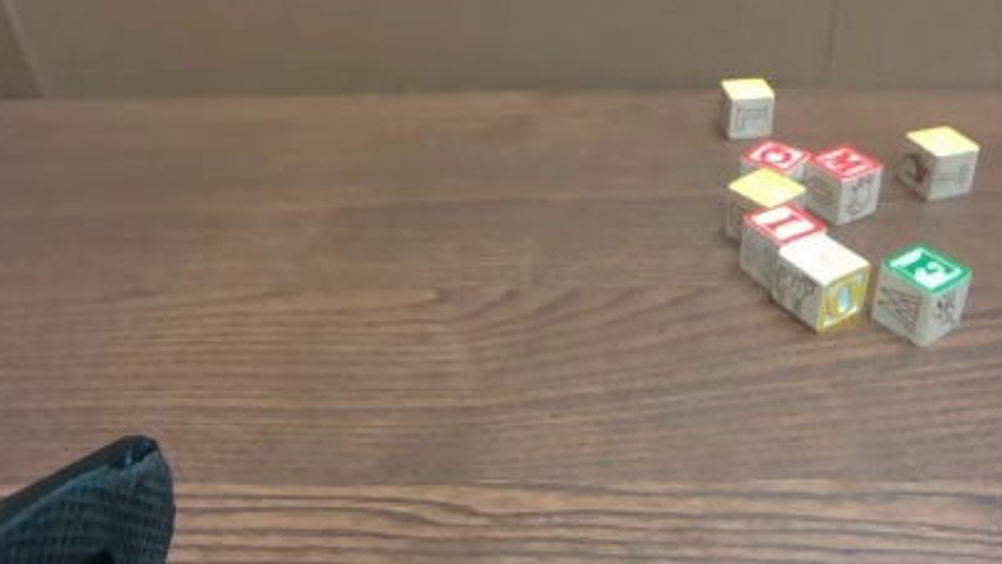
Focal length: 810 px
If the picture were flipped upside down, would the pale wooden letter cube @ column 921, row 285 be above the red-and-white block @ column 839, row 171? yes
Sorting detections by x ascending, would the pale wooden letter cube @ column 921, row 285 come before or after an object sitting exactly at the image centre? after
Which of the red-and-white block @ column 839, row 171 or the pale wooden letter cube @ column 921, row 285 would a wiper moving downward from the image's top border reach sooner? the red-and-white block
